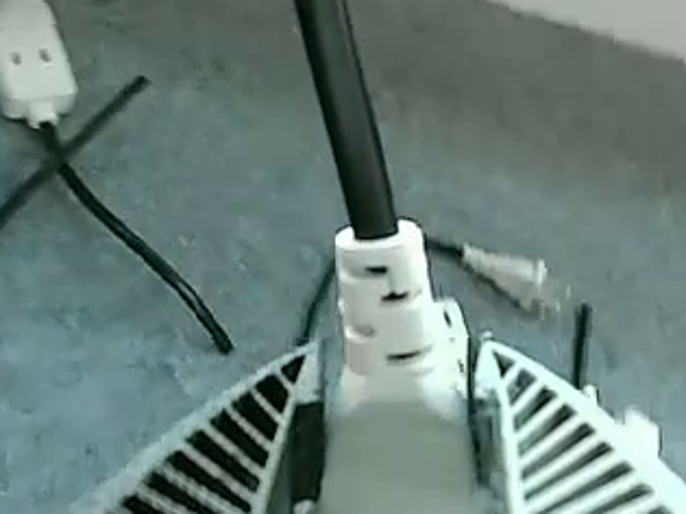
what depth is the spot at pixel (218, 345) at
40.4 cm.
How much extra depth does the spot at pixel (606, 321) have over the spot at pixel (70, 332)?
9.4 cm.
How far away from the viewer does the spot at pixel (319, 260) sit?
44.0 cm.
Let me know the depth of the spot at pixel (290, 138).
46.4 cm.
